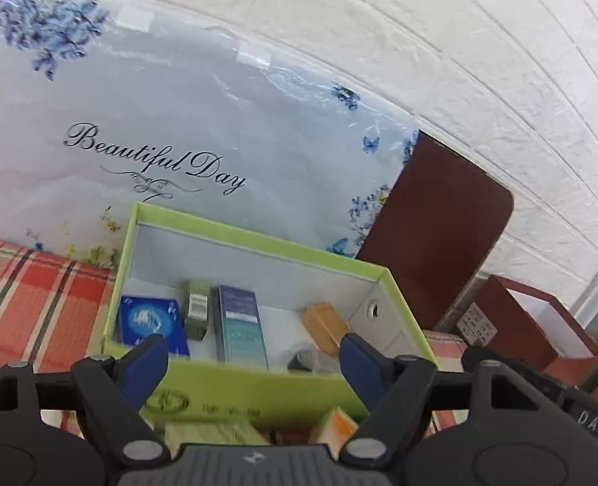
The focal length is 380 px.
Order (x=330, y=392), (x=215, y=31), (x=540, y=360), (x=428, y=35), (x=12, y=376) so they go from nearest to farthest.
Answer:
(x=12, y=376) → (x=330, y=392) → (x=215, y=31) → (x=428, y=35) → (x=540, y=360)

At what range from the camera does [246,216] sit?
0.37 meters

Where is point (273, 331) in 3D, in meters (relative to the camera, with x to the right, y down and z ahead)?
(-0.025, 0.091, 0.380)

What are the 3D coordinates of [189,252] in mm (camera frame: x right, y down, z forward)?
(-102, 9, 344)

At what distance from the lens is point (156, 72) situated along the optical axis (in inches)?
10.84

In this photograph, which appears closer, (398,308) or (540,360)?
(398,308)

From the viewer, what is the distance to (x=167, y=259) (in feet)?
1.13

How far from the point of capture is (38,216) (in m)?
0.31

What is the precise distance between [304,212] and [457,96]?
0.22 metres

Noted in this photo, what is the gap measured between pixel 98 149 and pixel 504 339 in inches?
22.18

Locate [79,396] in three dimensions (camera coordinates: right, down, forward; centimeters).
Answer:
(-5.2, 3.7, 7.4)

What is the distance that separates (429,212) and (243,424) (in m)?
0.31

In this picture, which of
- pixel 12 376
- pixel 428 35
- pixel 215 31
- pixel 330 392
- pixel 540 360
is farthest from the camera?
pixel 540 360

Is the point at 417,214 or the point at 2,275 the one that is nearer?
the point at 2,275

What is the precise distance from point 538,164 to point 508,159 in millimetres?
71

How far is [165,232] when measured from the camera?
0.33 m

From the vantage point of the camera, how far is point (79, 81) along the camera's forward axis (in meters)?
0.26

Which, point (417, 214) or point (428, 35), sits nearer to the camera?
point (428, 35)

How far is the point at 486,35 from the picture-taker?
1.132 feet

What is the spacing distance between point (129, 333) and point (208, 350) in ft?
0.24

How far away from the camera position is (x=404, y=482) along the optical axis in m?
0.05

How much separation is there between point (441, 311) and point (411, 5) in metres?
0.41

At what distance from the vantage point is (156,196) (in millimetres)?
337
